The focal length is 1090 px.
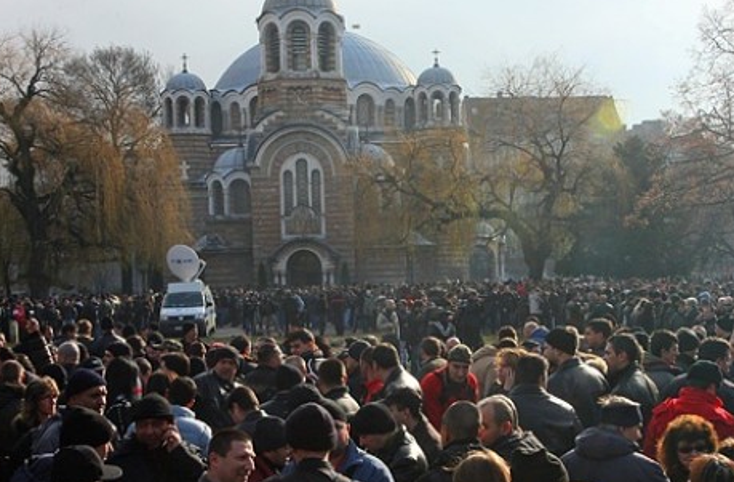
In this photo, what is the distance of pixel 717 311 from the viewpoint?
17520mm

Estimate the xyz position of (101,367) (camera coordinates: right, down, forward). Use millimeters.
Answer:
(-2418, 1150, 9888)

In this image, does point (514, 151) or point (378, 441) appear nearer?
point (378, 441)

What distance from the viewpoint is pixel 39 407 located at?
23.4 ft

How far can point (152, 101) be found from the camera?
2561 inches

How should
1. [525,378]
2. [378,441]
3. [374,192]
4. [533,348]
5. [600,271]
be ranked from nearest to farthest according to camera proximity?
[378,441] → [525,378] → [533,348] → [374,192] → [600,271]

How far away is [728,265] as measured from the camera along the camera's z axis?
220 ft

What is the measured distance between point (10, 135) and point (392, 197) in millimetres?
15045

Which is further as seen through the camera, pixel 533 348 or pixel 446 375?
pixel 533 348

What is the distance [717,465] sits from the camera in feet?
14.4

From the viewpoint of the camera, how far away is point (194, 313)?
3151cm

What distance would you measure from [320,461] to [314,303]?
1175 inches

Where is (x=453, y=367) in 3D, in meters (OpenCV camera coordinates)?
(0.70, 1.02, 8.80)

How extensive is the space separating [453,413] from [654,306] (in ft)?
53.4

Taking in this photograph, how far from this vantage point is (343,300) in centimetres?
3296

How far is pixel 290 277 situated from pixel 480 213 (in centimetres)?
1396

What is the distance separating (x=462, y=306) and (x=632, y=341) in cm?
1582

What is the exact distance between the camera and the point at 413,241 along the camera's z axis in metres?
53.1

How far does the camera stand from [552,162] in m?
43.6

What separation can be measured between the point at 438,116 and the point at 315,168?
1197 cm

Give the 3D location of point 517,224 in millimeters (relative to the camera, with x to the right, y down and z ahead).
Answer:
(5963, -632, 43369)

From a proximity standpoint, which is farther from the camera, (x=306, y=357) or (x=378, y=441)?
(x=306, y=357)

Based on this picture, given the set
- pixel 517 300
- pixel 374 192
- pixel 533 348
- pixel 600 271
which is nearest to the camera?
pixel 533 348
